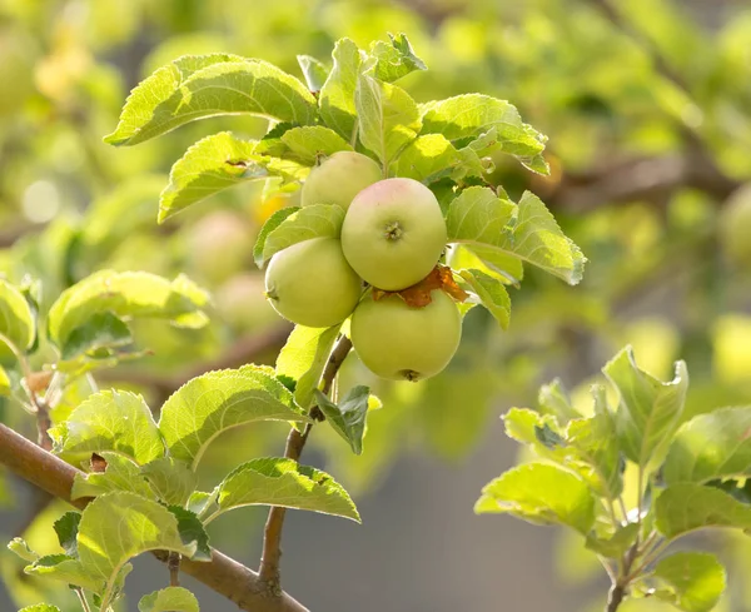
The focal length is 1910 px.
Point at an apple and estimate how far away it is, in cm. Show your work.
Pixel: (393, 233)
Endpoints: (379, 288), (408, 179)
Size in pixels = √((408 - 379)² + (288 - 179)²) = 113 px
Actual size ≈ 4.7 cm
Distance = focal length × actual size / size in pixels = 1910 × 4.7 / 113 = 79.4 cm
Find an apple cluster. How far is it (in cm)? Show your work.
Pixel: (371, 262)
Endpoints: (331, 157), (413, 379)
Size in pixels = √((413 - 331)² + (379 - 157)²) = 237 px
Actual size ≈ 10.1 cm
Distance = focal length × actual size / size in pixels = 1910 × 10.1 / 237 = 81.4 cm
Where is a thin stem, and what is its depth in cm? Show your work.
Pixel: (296, 453)
Endpoints: (268, 591), (343, 336)
Size in pixels = √((343 - 268)² + (591 - 336)²) = 266 px
Actual size ≈ 12.0 cm
Distance = focal length × actual size / size in pixels = 1910 × 12.0 / 266 = 86.2 cm
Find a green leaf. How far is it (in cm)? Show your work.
Pixel: (210, 96)
Endpoints: (123, 109), (301, 84)
Size in pixels = √((301 - 123)² + (109 - 84)²) = 180 px
Actual size ≈ 8.0 cm
Distance = focal length × actual size / size in pixels = 1910 × 8.0 / 180 = 84.9 cm
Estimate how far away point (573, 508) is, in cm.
96.7
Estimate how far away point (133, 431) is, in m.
0.85
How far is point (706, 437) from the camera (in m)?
0.96
